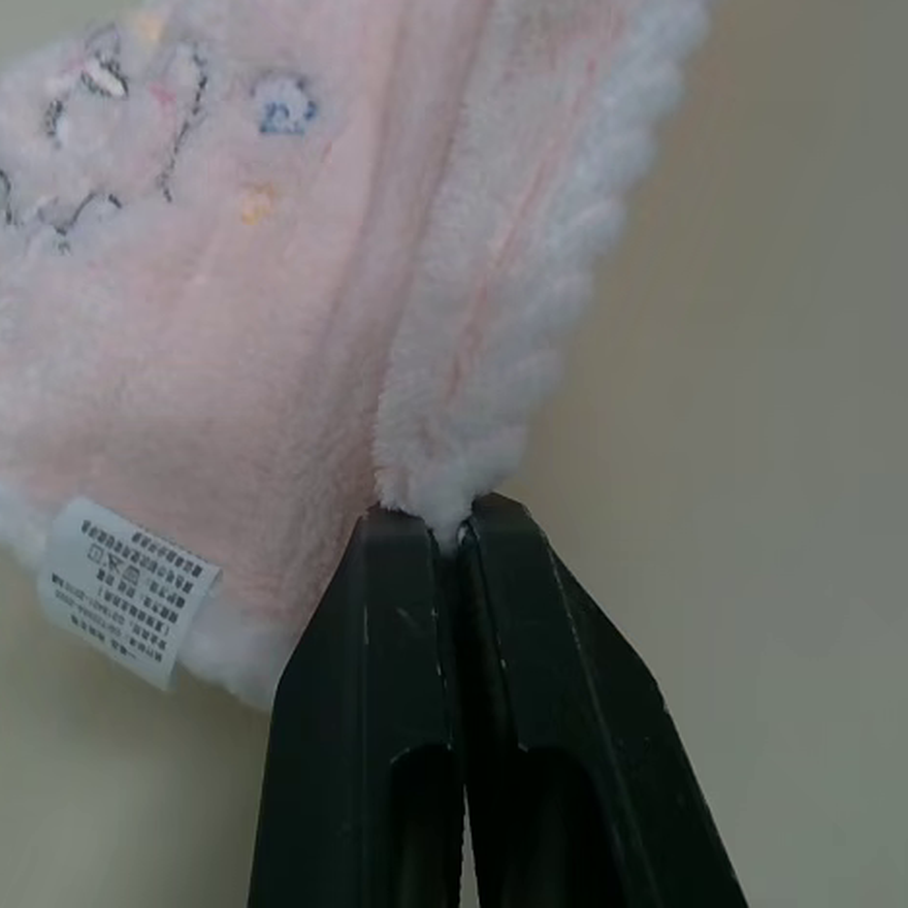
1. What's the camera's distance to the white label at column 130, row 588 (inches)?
4.1 inches.
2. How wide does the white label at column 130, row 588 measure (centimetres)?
1.7 centimetres.
